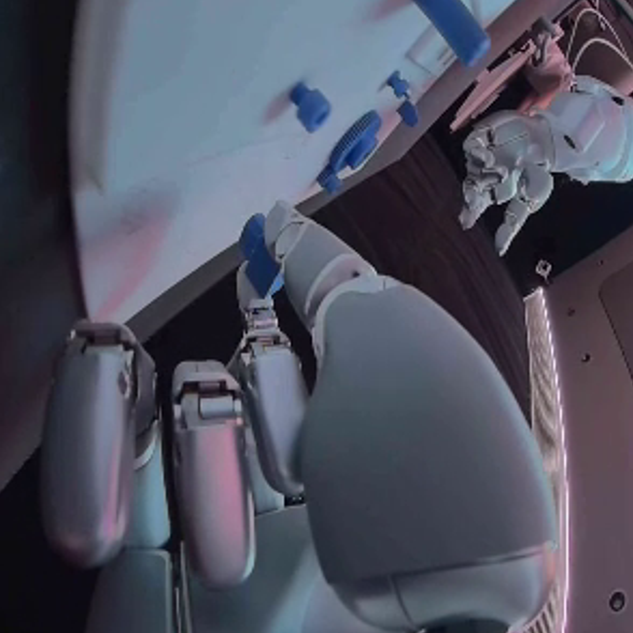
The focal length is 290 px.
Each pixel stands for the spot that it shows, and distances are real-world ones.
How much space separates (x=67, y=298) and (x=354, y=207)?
113.1cm

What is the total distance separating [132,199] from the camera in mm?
99

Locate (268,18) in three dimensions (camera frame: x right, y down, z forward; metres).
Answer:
(-0.014, -0.068, 0.066)

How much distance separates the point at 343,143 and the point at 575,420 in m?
2.10

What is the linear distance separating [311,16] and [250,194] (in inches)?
4.87

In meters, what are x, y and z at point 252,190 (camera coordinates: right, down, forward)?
(-0.043, -0.069, 0.189)

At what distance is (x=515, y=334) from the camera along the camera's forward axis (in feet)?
6.61

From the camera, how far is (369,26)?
106mm

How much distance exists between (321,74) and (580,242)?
3.44 m

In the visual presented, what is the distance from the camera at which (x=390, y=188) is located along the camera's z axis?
1436 mm

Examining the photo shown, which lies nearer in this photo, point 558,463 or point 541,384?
point 558,463

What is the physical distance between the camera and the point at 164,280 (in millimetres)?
184

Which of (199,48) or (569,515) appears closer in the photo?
(199,48)

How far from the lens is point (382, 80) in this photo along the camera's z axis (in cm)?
19.0

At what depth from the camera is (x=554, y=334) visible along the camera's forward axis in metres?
2.03

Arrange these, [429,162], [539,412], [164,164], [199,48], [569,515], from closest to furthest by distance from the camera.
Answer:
[199,48] < [164,164] < [569,515] < [539,412] < [429,162]

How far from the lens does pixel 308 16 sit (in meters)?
0.08

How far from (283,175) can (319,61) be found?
108 mm

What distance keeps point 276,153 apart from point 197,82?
111 millimetres

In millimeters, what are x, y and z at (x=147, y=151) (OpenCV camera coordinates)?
(-49, -38, 71)

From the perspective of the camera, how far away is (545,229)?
2329 millimetres

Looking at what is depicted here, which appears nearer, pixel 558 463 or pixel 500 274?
pixel 558 463

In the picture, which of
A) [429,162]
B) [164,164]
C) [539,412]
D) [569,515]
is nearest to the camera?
[164,164]
